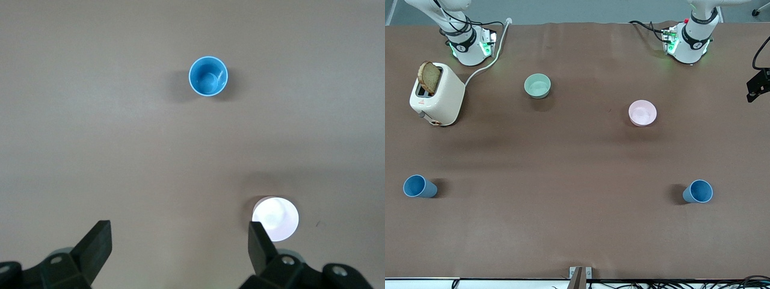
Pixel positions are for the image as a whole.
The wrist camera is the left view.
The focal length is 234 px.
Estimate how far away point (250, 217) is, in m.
0.636
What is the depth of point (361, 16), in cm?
56.6
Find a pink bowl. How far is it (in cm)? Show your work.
Position in the image: (275, 217)
Edges: (260, 200), (292, 233)
Apparent size = √((292 − 260)² + (233 − 200)²) = 46 px
True size ≈ 12.5 cm
Depth = focal length × true size / apparent size = 234 × 12.5 / 46 = 63.6 cm
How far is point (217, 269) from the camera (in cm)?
65.7
